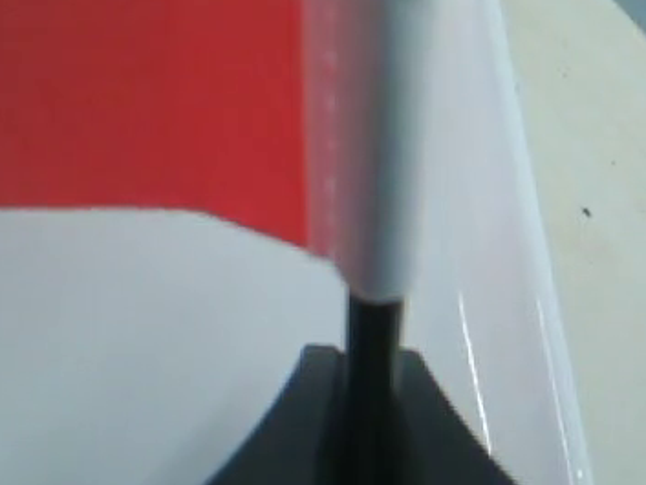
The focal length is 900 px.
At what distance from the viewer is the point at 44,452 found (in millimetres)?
142

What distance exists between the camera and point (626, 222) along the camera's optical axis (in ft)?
0.77

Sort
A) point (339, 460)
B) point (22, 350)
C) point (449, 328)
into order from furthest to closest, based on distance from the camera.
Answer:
point (449, 328) → point (22, 350) → point (339, 460)

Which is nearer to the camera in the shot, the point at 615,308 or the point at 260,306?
the point at 260,306

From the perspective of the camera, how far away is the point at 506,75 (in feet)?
0.73

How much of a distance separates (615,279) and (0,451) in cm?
15.1

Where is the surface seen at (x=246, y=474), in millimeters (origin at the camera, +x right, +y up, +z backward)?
(-7, -21, -84)

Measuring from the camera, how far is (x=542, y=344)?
20.2cm

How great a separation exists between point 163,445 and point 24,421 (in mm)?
23

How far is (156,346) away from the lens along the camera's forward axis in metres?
0.16

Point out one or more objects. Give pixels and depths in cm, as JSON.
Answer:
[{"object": "tray", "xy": [32, 392], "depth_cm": 14.4}]

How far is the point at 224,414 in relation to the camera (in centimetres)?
15.9

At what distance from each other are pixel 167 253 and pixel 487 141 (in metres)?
0.09

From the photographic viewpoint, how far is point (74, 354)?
0.489 ft

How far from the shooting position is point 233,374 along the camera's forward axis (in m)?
0.16

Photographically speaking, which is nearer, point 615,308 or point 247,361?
point 247,361

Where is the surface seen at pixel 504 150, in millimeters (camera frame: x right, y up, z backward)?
(43, 22, -214)

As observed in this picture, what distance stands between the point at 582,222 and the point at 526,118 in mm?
30
